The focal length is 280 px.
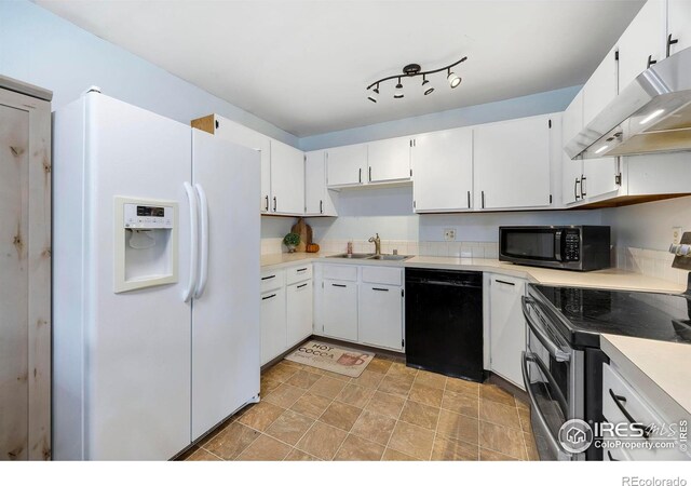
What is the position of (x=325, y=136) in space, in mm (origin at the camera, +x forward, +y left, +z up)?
(3512, 246, 1311)

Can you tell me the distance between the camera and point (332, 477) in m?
0.43

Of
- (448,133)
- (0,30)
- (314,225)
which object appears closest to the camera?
(0,30)

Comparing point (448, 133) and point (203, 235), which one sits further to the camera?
point (448, 133)

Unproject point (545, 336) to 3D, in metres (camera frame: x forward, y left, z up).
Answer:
(1.12, -0.79, -0.37)

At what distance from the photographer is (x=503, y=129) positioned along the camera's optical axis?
2365 millimetres

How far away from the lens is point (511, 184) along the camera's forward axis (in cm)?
235

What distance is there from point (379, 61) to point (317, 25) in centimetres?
53

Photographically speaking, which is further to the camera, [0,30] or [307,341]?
[307,341]

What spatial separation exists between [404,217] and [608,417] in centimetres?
236

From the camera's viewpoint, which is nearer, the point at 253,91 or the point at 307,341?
the point at 253,91

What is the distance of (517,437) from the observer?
161 centimetres

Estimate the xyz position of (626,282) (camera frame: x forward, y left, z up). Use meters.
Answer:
(1.54, -1.52, -0.21)

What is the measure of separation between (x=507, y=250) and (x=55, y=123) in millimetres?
2857

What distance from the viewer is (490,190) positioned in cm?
243

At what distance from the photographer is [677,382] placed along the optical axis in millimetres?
620

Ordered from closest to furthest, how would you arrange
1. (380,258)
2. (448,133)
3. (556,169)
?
(556,169) → (448,133) → (380,258)

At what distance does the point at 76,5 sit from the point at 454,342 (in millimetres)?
3199

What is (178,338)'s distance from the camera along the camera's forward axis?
4.65 ft

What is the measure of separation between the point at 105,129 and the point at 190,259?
2.13 ft

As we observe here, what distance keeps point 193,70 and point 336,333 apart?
250 centimetres

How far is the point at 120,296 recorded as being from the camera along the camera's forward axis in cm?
120

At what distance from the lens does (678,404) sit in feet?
1.82
